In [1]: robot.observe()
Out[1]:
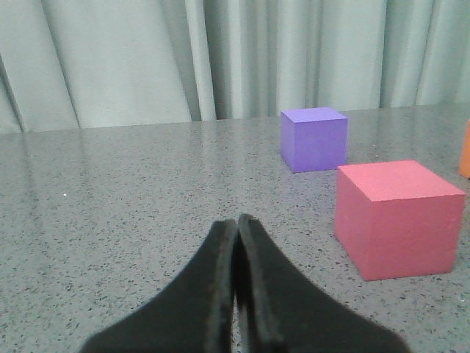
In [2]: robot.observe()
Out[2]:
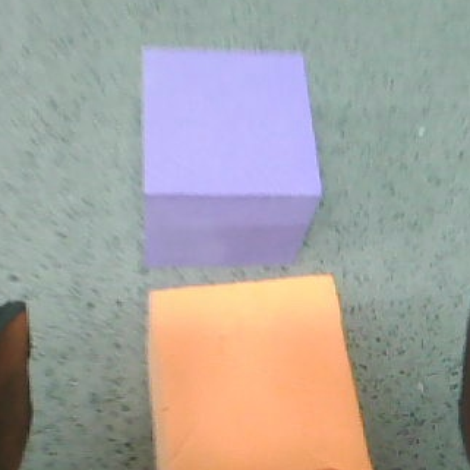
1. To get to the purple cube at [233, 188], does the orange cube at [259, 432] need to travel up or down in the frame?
up
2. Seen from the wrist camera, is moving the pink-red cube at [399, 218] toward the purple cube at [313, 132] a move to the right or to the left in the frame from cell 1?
left
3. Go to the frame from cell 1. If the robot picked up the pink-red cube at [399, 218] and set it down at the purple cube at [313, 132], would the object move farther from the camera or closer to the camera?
farther
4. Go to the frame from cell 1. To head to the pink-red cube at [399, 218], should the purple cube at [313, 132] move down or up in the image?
down
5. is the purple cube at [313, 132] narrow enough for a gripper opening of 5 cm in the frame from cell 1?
nope
